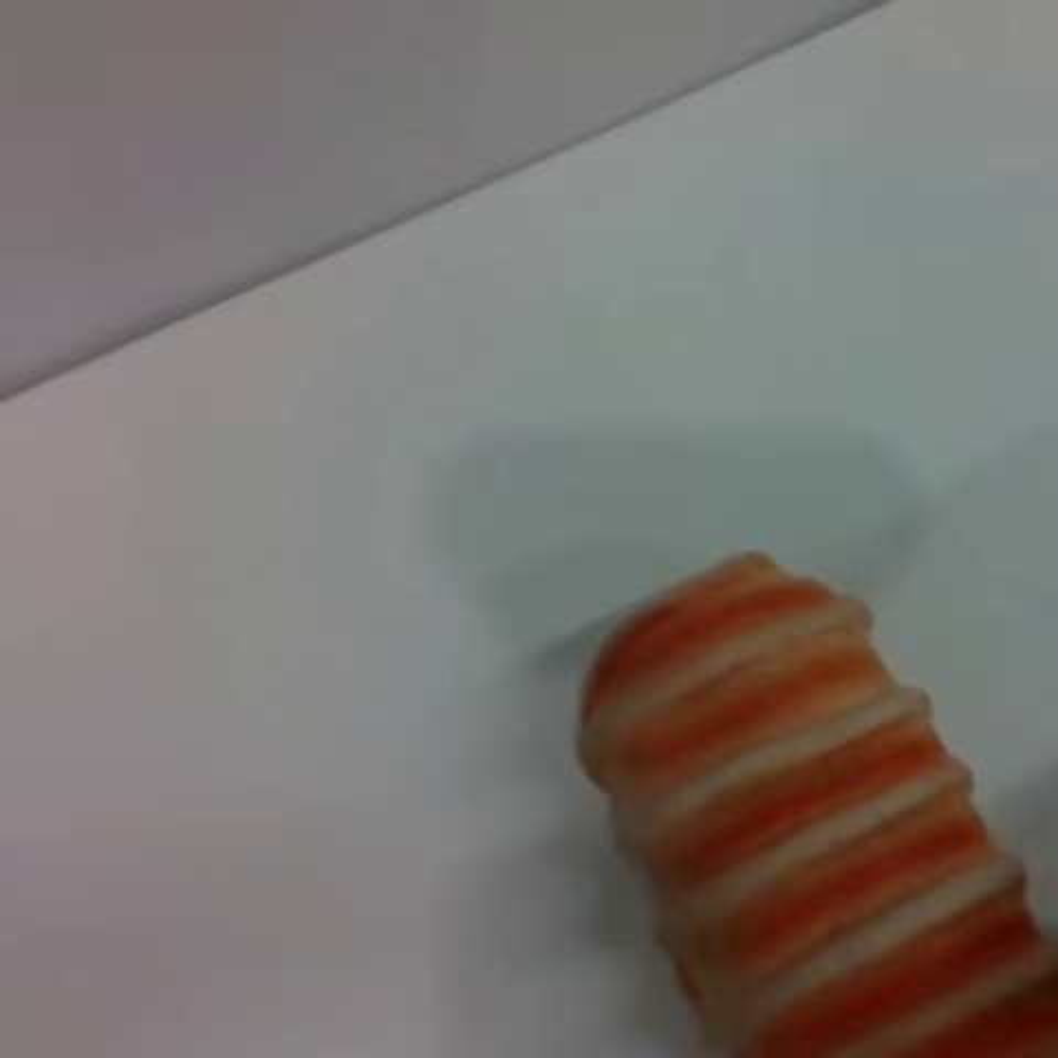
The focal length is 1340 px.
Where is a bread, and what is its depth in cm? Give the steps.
Pixel: (845, 909)
Edge pixels: (667, 942), (968, 781)
Span in the image = sqrt((968 - 667)^2 + (942 - 781)^2) = 341 px
True span ≈ 6.1 cm
Distance from the camera = focal length * true span / span in the image = 1340 * 6.1 / 341 = 24.0 cm
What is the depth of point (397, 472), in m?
0.31
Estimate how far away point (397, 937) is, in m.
0.27
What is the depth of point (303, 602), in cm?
29.8
